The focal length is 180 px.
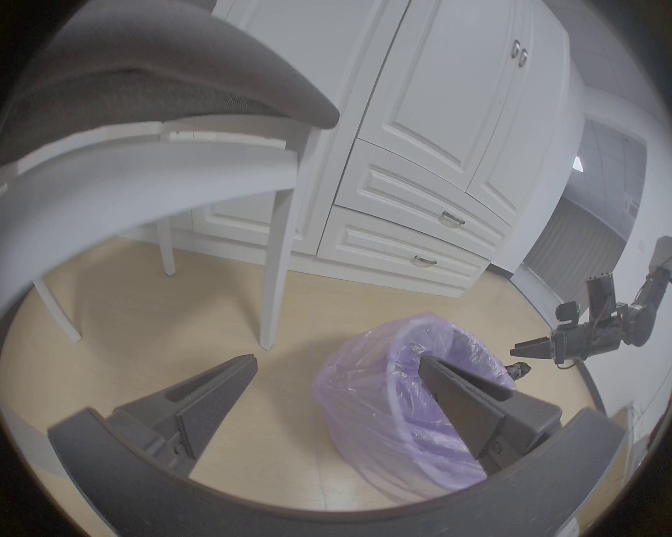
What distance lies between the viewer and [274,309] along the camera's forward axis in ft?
0.975

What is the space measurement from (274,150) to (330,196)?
0.357 metres

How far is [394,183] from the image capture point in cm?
46.0

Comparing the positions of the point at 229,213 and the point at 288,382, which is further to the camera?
the point at 229,213

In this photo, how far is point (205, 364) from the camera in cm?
29.1

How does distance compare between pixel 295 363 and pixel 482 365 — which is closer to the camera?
pixel 482 365

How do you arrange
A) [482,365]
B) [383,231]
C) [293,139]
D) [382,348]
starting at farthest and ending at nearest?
1. [383,231]
2. [482,365]
3. [382,348]
4. [293,139]

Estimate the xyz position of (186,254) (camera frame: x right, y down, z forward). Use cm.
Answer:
(-50.0, -4.9, 50.0)

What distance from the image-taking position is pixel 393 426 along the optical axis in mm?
127

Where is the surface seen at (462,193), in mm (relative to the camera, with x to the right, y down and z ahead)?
(410, -247, 486)

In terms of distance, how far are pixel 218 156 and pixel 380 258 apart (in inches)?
23.05

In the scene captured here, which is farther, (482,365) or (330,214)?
(330,214)

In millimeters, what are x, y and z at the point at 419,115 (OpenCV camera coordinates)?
(213, -396, 351)

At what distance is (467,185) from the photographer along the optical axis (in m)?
0.477

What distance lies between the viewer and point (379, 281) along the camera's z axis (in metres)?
0.699

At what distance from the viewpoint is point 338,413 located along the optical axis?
19.8 centimetres

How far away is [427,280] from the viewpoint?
72.8 centimetres

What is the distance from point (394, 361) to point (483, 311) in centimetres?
104.4

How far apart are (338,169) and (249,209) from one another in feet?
0.862

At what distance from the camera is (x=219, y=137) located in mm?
339

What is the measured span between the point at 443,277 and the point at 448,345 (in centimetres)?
55.9

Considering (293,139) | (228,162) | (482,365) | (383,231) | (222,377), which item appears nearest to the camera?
(222,377)

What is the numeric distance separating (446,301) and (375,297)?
0.414 m
